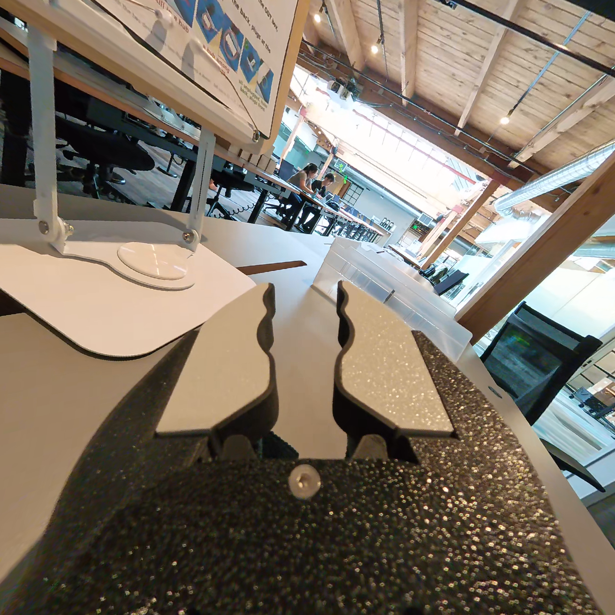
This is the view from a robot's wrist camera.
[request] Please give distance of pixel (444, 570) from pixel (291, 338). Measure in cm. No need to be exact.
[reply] 27 centimeters
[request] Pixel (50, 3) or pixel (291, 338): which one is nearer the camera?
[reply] pixel (50, 3)
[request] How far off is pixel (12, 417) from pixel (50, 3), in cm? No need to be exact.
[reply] 21 centimeters
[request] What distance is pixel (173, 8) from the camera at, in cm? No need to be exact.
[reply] 19 centimeters
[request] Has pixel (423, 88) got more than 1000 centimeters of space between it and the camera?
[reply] no
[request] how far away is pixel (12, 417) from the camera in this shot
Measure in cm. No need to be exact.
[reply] 12 centimeters
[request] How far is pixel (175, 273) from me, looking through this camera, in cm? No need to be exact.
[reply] 26 centimeters
